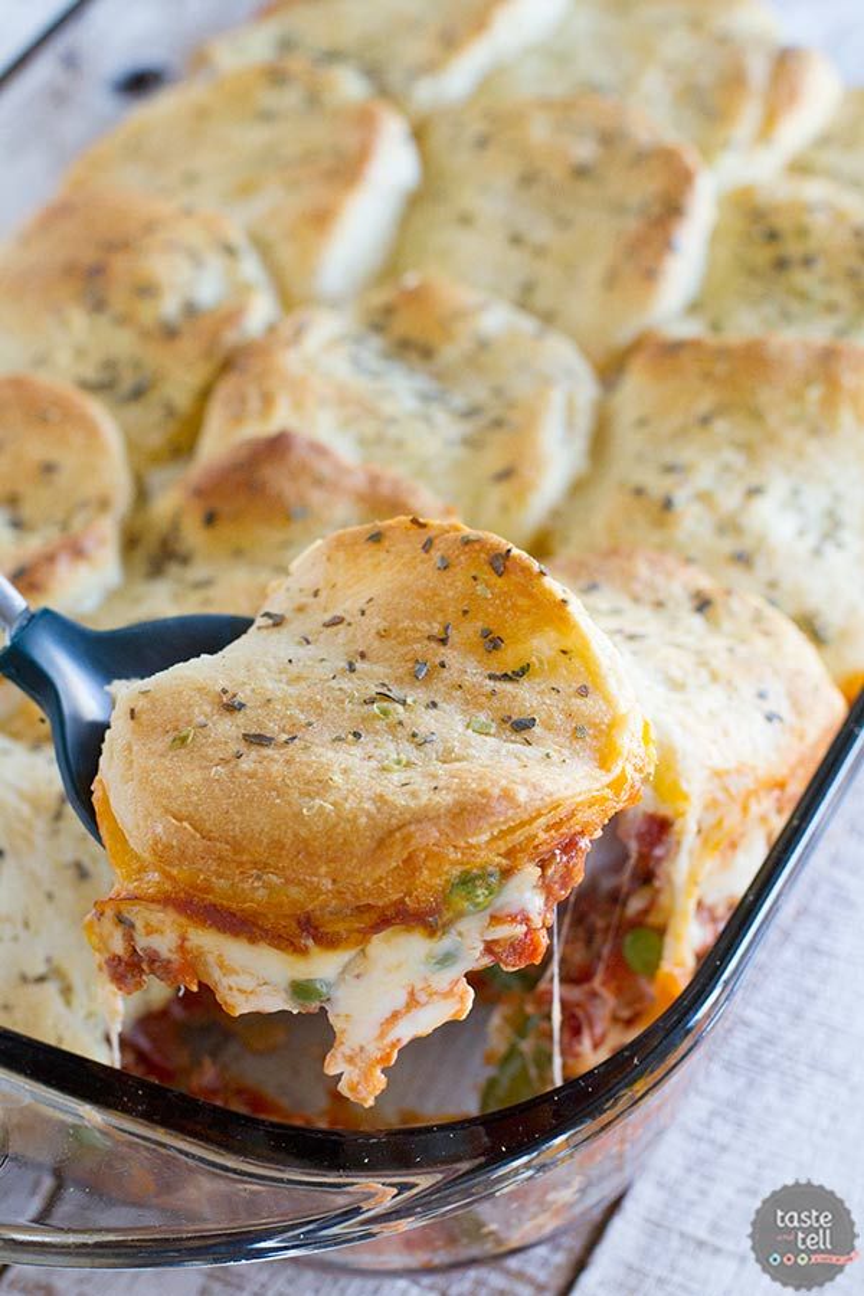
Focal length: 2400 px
Does the golden brown biscuit located at x=366, y=786 measure less than 0.2 m from side to side? Reply YES or NO.
YES

Let me know the depth of the golden brown biscuit located at x=366, y=786.
~0.333 m

